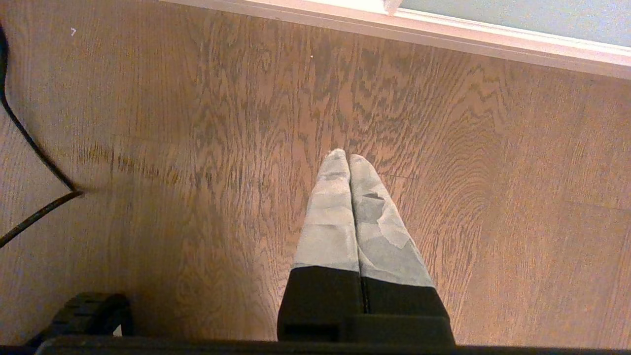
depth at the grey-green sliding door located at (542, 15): 40.7 centimetres.
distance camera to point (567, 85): 54.0 centimetres.
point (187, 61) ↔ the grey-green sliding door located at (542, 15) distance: 52.0 centimetres.
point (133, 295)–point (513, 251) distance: 70.8 centimetres.
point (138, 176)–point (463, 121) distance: 56.9 centimetres.
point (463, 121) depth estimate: 54.4 centimetres.
